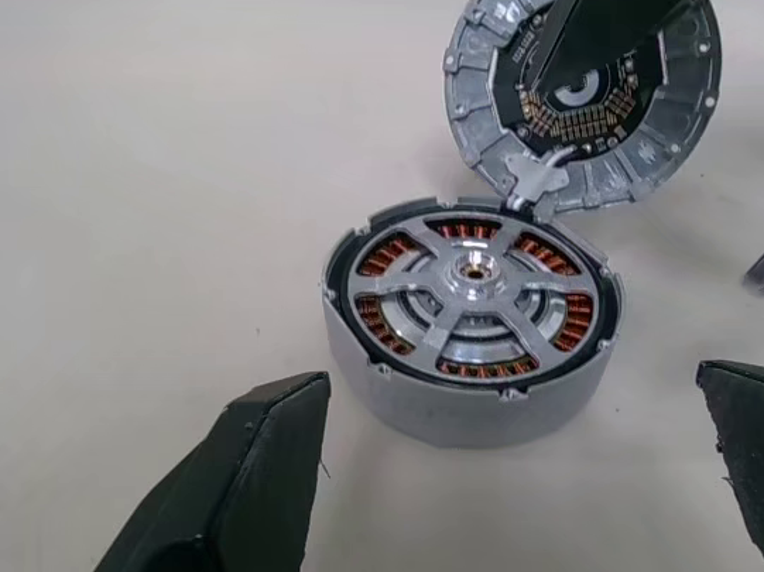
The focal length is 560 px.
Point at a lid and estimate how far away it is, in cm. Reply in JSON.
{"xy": [595, 144], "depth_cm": 18.5}
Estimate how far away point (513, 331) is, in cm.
15.4
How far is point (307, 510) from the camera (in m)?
0.090
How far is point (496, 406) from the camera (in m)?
0.140
